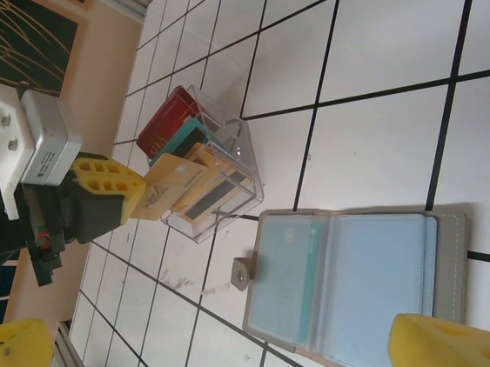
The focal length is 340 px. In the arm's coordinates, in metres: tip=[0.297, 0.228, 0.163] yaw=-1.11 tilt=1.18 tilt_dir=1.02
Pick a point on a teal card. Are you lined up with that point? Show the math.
Teal card: at (285, 274)
Spot straight below the gripper: (449, 346)
Gap right in the image ≈ -0.094 m
Gap up in the image ≈ 0.057 m
Image right, in the arm's axes = (cos(yaw), sin(yaw)) = (cos(-1.11), sin(-1.11)) = (0.445, -0.896)
Image up, in the arm's axes = (-sin(yaw), cos(yaw)) = (0.896, 0.445)
Move = gap right × image right + gap up × image up = -0.094 × (0.445, -0.896) + 0.057 × (0.896, 0.445) = (0.009, 0.110) m
Target = tip + move = (0.297, 0.228) + (0.009, 0.110) = (0.306, 0.338) m
Distance to move = √(0.009² + 0.110²) = 0.110 m
Lined up (within 0.02 m)? 0.110 ≥ 0.02, so no
